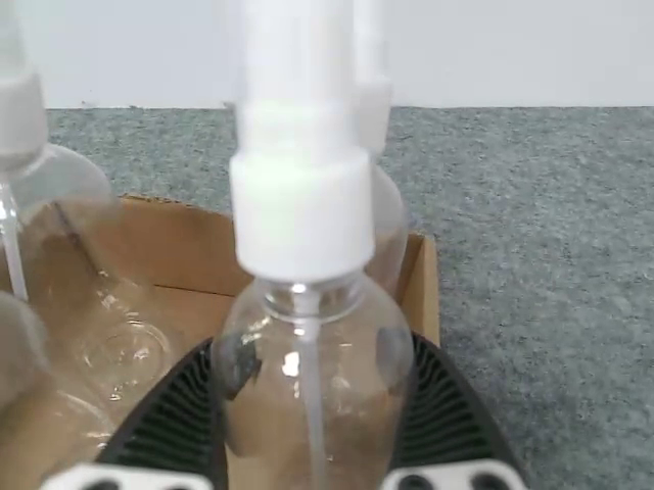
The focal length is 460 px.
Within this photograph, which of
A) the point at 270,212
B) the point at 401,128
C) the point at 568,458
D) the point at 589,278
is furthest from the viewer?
the point at 401,128

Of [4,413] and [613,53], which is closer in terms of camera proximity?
[4,413]

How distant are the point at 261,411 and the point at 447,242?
0.550ft

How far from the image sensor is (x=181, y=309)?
204 mm

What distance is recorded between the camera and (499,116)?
0.33 meters

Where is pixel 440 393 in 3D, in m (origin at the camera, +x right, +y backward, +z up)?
(0.023, -0.100, -0.032)

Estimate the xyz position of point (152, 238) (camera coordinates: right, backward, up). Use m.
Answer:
(-0.075, -0.189, 0.003)

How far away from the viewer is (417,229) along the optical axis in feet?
0.81

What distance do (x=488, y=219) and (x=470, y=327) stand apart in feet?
0.24

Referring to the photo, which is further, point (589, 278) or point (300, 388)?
point (589, 278)

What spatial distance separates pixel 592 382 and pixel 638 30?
253 millimetres

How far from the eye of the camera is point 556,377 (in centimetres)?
18.6

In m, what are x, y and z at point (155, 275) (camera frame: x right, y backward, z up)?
(-0.080, -0.205, -0.013)

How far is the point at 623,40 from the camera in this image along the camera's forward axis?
310mm

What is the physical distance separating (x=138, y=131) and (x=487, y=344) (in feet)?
0.81

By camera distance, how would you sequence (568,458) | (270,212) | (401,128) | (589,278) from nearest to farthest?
(270,212) → (568,458) → (589,278) → (401,128)

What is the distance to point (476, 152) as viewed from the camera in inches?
11.68

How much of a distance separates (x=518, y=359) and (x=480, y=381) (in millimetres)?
20

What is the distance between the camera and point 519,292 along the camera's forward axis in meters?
0.22

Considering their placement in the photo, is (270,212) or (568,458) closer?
(270,212)

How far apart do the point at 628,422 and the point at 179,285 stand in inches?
7.46

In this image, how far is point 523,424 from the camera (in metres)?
0.17

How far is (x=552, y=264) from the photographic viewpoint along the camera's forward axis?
0.752 ft
